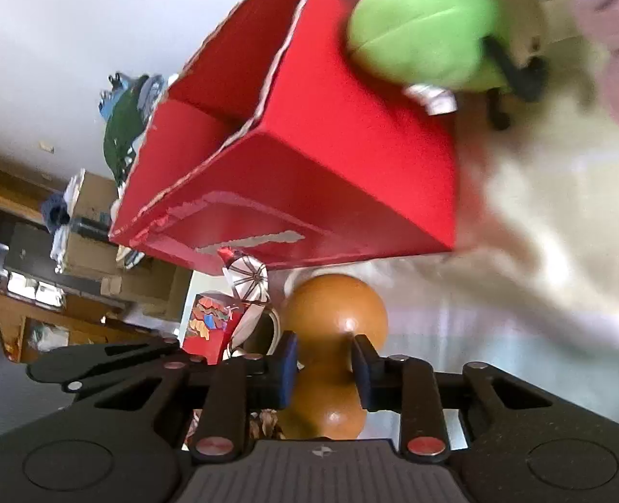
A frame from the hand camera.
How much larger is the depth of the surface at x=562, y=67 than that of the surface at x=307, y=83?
1in
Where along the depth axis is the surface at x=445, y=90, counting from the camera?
5in
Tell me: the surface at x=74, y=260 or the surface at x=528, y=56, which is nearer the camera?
the surface at x=528, y=56
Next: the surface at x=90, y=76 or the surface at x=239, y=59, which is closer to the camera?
the surface at x=239, y=59
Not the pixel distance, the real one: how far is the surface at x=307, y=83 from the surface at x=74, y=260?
51in
